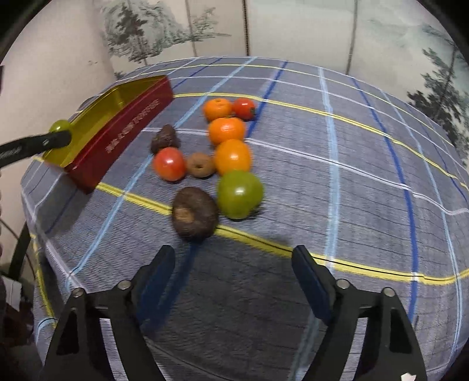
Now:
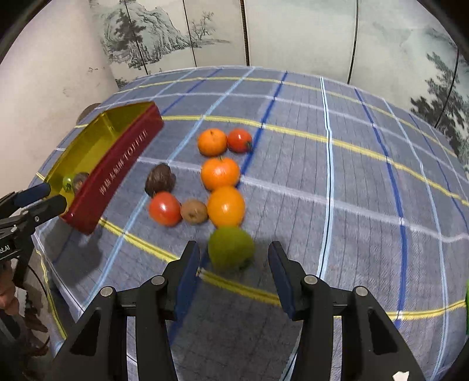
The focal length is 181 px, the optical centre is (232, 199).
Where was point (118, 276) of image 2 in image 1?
[115, 237]
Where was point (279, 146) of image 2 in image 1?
[282, 116]
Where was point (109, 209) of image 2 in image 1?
[110, 172]
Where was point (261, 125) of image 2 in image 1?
[264, 100]
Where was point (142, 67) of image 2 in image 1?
[142, 61]
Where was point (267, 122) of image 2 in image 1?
[269, 98]
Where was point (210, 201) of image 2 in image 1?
[218, 151]
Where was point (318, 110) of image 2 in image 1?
[317, 92]
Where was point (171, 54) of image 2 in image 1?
[172, 48]
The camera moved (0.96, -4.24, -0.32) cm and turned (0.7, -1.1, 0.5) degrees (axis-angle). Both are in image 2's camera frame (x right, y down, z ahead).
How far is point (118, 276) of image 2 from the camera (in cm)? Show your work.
Match in image 1: (115, 237)
Lens distortion: too large to triangulate
Depth by eye ≈ 15.0 cm
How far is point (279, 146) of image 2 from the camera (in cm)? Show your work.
Match in image 1: (282, 116)
Lens distortion: too large to triangulate
Depth by eye ≈ 22.9 cm
